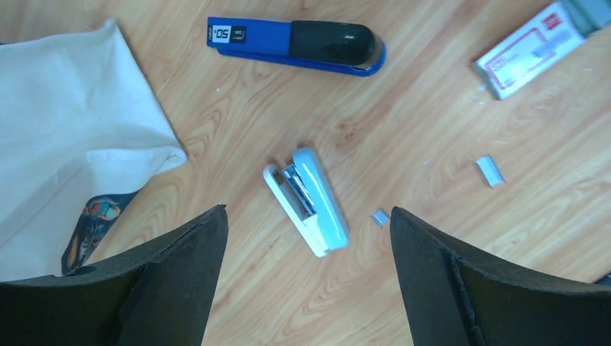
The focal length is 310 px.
Q1. So is the red-and-white box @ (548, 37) closer to the fingertips, or the stapler @ (297, 183)?
A. the red-and-white box
B. the stapler
A1. B

